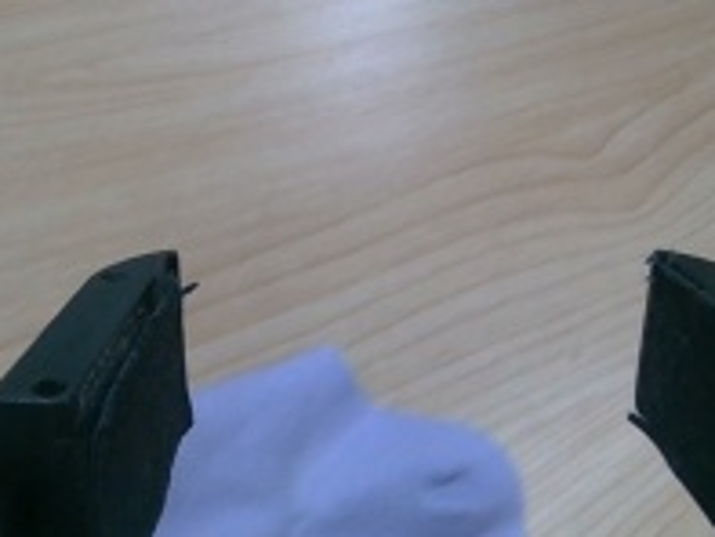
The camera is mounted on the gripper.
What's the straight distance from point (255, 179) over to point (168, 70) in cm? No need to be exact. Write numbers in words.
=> six centimetres
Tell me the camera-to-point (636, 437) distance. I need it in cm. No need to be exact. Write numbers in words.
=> twenty centimetres
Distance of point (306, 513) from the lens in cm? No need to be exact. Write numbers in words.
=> eighteen centimetres
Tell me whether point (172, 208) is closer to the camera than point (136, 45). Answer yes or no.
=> yes
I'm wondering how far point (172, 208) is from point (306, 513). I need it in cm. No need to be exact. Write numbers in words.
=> ten centimetres
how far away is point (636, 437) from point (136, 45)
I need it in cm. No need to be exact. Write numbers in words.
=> twenty-one centimetres
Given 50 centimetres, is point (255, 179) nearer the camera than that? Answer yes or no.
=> yes
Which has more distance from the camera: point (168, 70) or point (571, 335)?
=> point (168, 70)
